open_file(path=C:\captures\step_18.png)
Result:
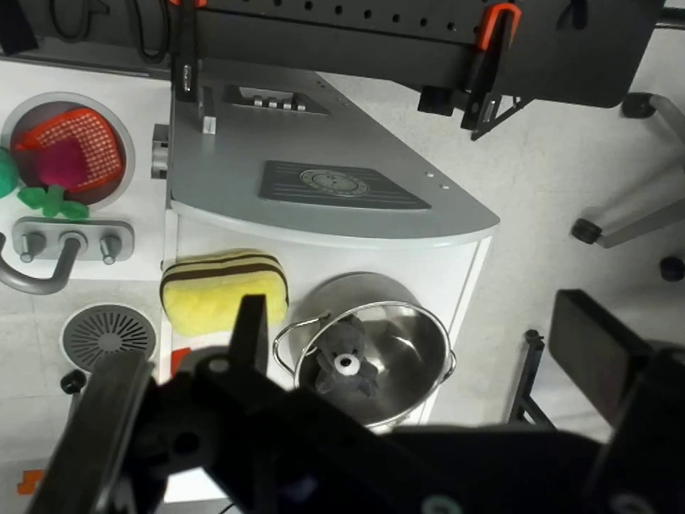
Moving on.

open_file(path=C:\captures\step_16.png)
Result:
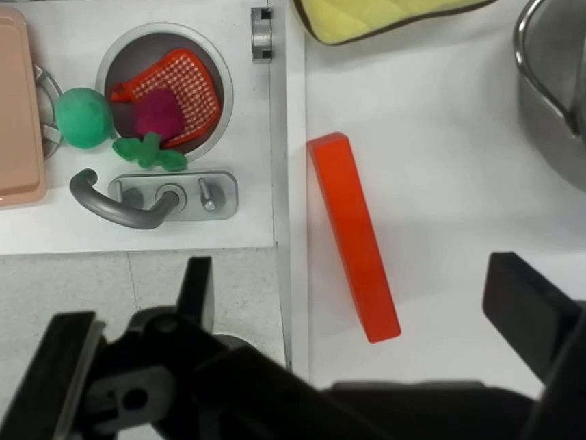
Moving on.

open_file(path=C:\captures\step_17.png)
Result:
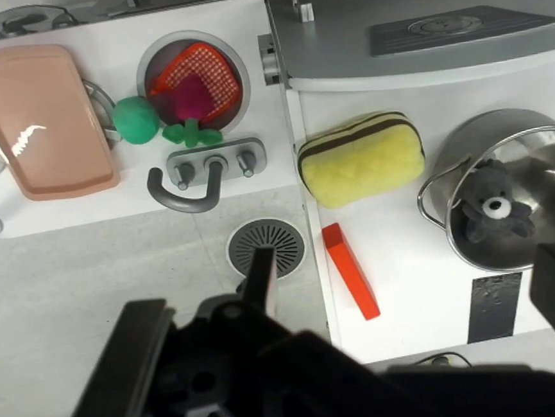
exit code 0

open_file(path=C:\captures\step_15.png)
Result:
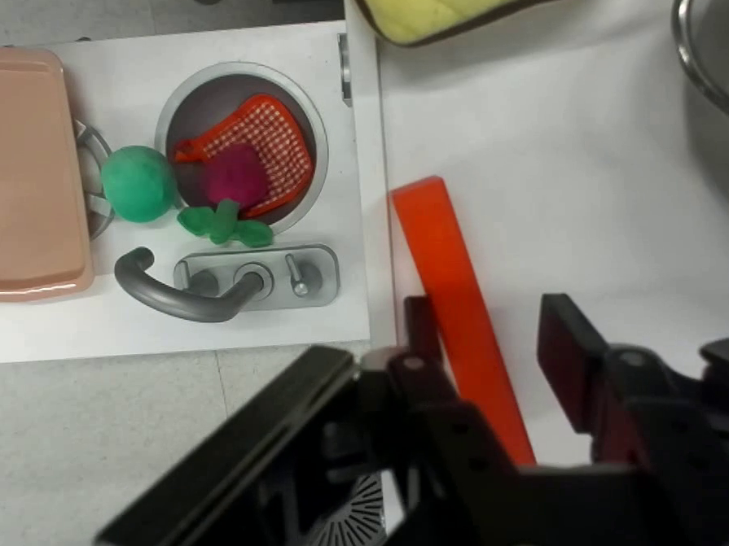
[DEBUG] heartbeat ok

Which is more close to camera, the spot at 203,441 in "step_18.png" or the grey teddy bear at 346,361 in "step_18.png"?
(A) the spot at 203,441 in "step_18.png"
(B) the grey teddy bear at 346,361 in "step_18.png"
(A)
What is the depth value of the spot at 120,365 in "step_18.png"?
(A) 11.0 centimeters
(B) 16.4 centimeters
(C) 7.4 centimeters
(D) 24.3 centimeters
(A)
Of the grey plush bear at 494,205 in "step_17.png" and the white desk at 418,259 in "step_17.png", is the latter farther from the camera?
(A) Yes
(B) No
(A)
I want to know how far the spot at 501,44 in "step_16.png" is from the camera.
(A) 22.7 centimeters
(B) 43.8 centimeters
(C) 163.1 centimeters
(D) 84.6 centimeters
(A)
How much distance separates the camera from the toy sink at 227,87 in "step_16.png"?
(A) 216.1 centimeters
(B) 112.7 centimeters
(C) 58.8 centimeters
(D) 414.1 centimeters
(C)
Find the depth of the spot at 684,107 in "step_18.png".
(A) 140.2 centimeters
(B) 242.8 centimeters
(A)
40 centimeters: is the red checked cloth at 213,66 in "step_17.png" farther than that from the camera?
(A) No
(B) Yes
(B)
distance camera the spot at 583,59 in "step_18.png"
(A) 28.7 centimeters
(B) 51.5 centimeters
(B)
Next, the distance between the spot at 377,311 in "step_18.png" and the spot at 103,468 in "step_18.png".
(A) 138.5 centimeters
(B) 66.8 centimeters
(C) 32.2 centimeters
(C)
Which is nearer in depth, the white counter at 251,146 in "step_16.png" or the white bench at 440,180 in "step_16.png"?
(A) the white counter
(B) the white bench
(B)
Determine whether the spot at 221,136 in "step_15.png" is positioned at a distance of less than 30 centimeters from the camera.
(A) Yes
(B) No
(B)
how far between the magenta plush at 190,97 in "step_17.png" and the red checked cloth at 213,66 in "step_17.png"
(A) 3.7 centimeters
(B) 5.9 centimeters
(B)
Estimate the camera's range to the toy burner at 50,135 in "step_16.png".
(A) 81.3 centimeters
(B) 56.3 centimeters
(B)
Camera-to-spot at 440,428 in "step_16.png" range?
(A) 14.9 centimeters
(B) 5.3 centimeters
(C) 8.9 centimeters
(C)
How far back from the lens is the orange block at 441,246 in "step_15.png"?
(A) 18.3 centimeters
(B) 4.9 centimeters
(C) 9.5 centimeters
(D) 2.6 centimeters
(A)
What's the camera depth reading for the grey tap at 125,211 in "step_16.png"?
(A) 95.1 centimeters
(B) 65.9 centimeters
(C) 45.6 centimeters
(C)
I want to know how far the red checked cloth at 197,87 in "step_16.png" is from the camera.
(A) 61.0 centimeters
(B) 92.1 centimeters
(A)
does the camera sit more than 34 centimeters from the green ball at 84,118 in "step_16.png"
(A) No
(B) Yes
(B)
